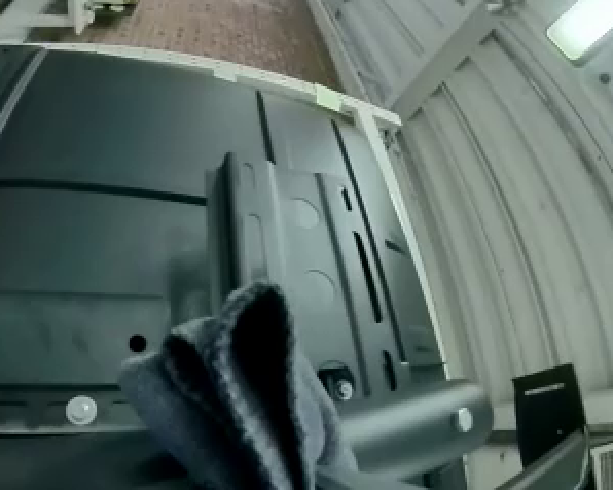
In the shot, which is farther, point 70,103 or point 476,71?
point 476,71

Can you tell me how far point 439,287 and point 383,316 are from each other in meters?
1.82

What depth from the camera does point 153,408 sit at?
2.84 inches

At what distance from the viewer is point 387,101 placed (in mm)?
2330

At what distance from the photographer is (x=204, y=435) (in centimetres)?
6.8

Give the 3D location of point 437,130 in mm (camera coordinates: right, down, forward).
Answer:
(896, -807, 2112)

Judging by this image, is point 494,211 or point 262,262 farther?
point 494,211

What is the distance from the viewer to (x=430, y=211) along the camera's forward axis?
207.0cm

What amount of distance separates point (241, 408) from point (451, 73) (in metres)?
2.52

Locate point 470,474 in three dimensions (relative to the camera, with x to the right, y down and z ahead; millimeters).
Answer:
(788, 1001, 1097)

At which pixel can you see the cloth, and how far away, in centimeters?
(241,414), 6.3 centimeters

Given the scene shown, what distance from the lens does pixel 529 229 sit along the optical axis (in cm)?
146.1

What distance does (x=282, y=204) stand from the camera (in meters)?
0.24

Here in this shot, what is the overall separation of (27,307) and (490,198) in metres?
2.00

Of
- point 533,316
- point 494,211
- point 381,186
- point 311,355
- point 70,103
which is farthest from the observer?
point 494,211

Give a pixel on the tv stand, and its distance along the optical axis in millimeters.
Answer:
(424, 425), 141 millimeters

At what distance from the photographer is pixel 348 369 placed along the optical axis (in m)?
0.19

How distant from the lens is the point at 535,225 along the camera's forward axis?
1.44 metres

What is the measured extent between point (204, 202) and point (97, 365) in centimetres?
19.5
